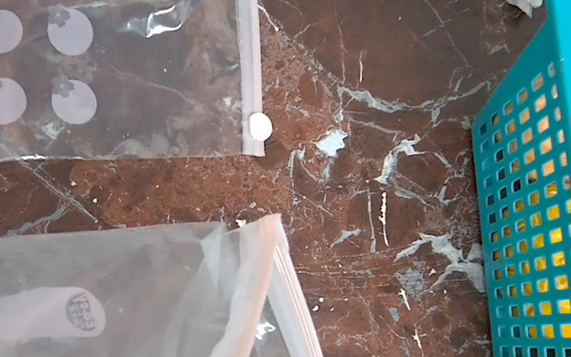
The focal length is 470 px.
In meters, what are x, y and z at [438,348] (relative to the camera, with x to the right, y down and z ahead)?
(0.091, 0.098, 0.297)

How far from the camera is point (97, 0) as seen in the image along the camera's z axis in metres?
0.284

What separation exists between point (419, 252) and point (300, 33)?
15.2 centimetres

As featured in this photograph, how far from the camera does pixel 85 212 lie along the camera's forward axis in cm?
25.4

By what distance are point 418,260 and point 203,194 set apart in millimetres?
140

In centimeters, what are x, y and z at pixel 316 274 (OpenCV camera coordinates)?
(1.7, 5.5, 28.7)

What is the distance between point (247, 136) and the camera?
0.293 m

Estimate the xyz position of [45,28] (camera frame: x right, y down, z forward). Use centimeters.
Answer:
(-14.0, -8.1, 26.7)

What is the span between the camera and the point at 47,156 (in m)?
0.255

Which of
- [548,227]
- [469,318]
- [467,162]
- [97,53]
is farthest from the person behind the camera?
[467,162]

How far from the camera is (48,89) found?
0.856ft

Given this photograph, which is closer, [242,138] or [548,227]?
[548,227]

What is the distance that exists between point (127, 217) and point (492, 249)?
0.715 ft

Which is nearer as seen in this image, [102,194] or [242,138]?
[102,194]

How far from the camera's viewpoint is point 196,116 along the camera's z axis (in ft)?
0.942

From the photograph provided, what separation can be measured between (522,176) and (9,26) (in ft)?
0.960

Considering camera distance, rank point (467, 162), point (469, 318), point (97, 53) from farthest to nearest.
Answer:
1. point (467, 162)
2. point (469, 318)
3. point (97, 53)

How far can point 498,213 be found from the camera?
30.2 cm

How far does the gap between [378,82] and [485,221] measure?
106mm

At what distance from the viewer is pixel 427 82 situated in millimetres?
350

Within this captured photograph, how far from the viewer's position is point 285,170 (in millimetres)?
301

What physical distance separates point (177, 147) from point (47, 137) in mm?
75

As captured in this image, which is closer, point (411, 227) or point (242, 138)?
point (242, 138)
